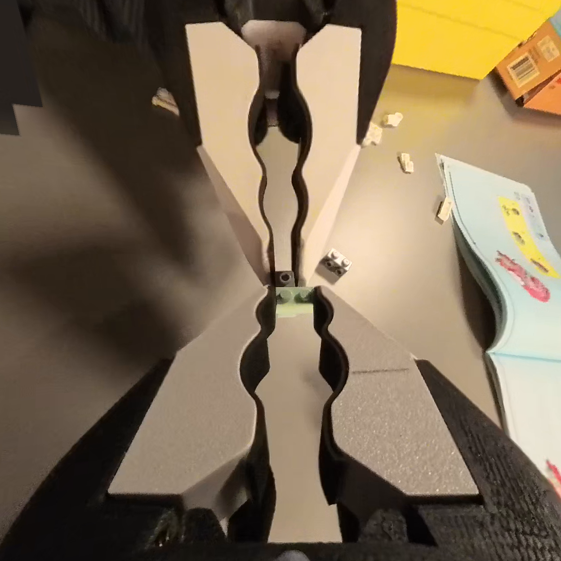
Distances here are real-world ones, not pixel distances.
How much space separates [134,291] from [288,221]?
10.5 cm

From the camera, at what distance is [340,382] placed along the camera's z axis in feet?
0.288

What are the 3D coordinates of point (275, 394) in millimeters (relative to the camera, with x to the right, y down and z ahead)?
(-2, 60, 181)

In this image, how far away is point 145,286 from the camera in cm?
18.5

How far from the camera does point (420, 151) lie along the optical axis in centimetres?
33.0

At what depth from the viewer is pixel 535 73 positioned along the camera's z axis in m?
0.420

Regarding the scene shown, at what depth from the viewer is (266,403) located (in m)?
0.177

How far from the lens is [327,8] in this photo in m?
0.154

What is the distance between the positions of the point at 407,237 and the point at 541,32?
337 millimetres

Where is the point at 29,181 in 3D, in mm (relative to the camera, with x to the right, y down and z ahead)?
(-121, -45, 190)

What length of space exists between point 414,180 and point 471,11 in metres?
0.166

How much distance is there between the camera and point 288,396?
7.17 inches

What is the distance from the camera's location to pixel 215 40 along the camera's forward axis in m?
0.145

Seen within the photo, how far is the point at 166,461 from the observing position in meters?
0.067

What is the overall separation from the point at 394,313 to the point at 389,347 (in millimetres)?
145

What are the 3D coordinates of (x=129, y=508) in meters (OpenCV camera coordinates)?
(-0.026, 0.040, 0.059)
